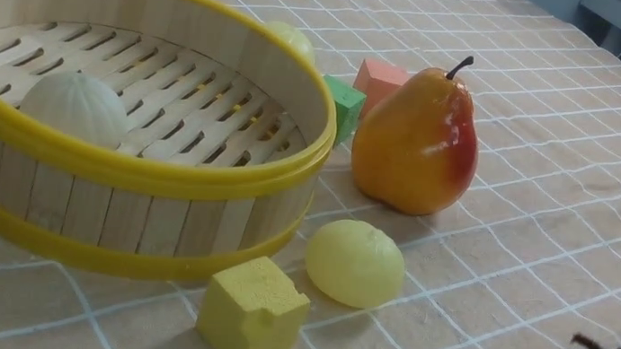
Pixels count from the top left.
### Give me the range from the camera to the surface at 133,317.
37.1 centimeters.

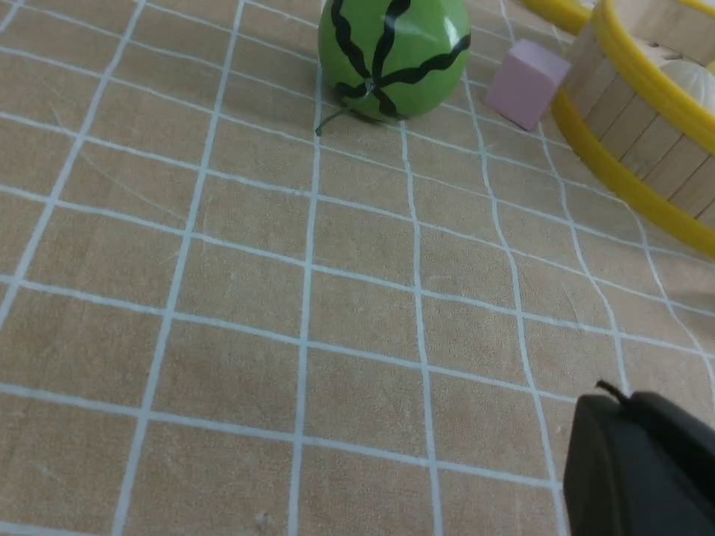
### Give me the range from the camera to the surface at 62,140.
26.0 centimeters.

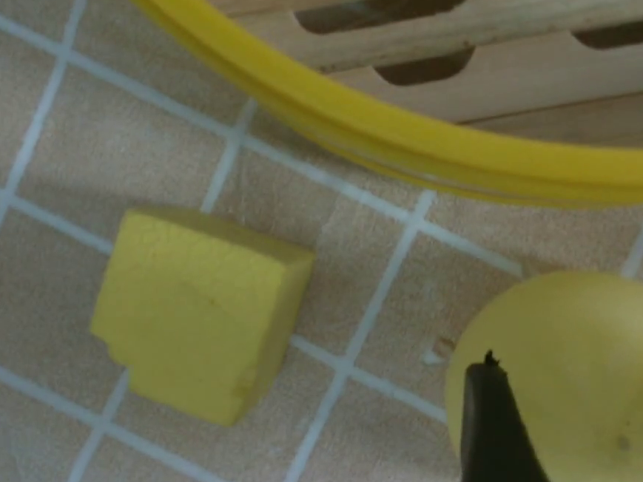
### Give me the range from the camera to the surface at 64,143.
19.3 centimeters.

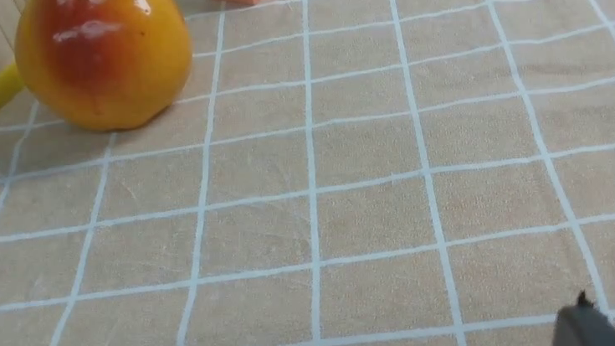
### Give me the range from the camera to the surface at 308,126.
35.4 centimeters.

